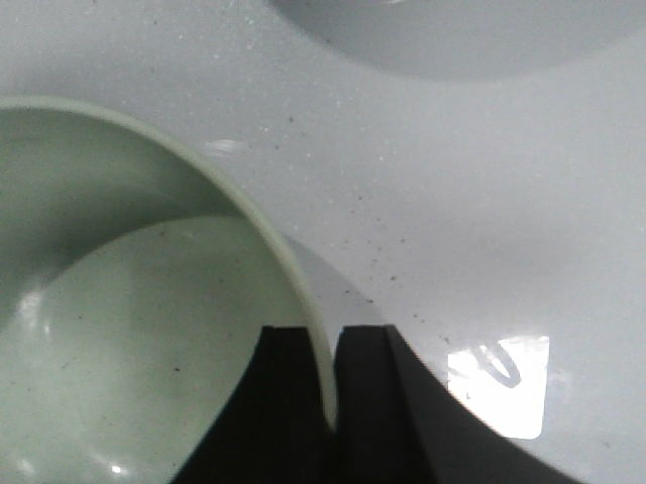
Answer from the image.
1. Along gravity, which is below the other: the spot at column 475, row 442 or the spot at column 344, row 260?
The spot at column 344, row 260 is lower.
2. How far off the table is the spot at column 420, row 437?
It's 8.5 cm up.
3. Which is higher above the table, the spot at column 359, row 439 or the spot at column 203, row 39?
The spot at column 359, row 439 is higher.
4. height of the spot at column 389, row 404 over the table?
Its height is 7.3 cm.
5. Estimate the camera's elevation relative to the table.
It's 15.7 cm up.
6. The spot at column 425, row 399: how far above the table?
It's 7.5 cm up.
